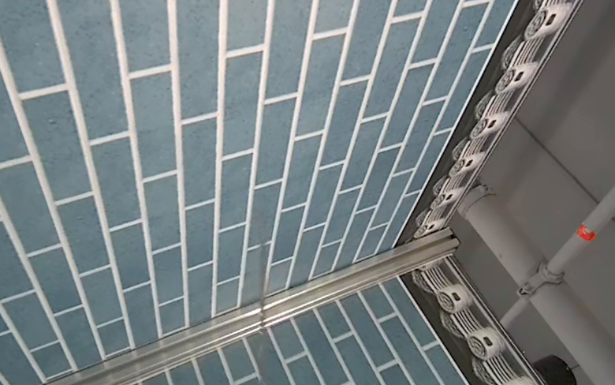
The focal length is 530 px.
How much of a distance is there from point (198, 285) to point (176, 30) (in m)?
0.393

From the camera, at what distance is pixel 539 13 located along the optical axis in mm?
583

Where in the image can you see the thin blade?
(264, 291)

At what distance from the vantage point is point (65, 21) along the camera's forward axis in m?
0.343

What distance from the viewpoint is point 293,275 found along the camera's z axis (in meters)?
0.821

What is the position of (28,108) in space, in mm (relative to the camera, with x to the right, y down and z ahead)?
(-214, -60, 381)

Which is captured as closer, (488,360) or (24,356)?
(24,356)

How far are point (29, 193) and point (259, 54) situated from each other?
23.1 cm

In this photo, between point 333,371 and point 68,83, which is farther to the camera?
point 333,371

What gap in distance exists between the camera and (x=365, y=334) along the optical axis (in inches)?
33.39

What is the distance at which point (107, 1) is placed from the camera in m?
0.347

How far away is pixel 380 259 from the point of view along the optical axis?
904mm

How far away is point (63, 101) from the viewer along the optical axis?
0.391 meters

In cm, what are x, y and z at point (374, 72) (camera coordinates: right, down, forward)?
(6.4, -11.3, 53.8)

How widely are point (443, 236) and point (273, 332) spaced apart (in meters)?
0.326

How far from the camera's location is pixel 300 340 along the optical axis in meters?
0.830

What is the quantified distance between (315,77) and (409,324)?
0.493 meters

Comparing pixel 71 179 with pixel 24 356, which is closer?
pixel 71 179
